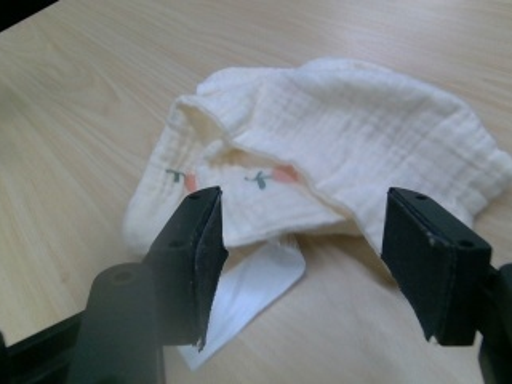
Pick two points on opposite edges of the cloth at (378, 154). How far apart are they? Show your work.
Physical size ≈ 19.3 cm
Edges: (150, 156), (507, 154)
Size in the image = sqrt((507 - 150)^2 + (156 - 154)^2) = 357 px
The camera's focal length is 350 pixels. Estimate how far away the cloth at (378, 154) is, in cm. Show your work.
Depth = focal length * physical size / size in the image = 350 * 19.3 / 357 = 18.9 cm
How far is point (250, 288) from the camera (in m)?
0.175
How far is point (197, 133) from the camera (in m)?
0.211
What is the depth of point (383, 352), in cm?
14.8
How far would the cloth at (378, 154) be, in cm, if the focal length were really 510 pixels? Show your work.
Depth = focal length * physical size / size in the image = 510 * 19.3 / 357 = 27.6 cm
